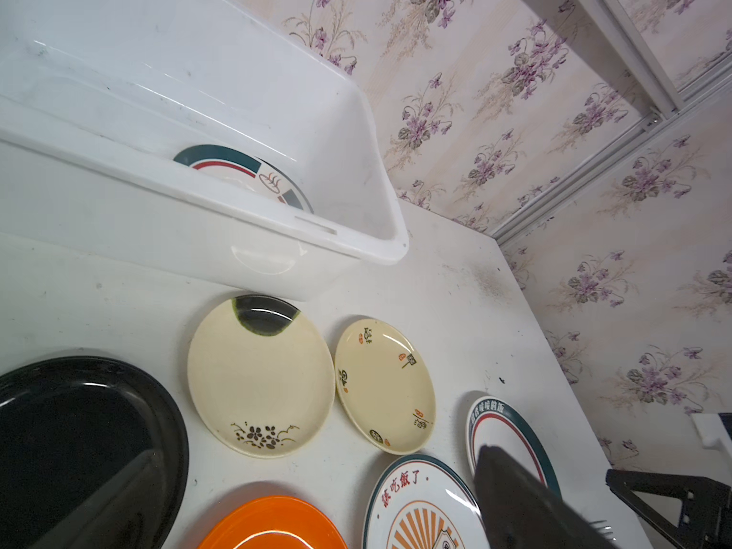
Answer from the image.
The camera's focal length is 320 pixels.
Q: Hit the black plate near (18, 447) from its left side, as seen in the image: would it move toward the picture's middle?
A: Yes.
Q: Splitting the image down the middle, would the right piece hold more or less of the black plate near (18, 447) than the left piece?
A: Less.
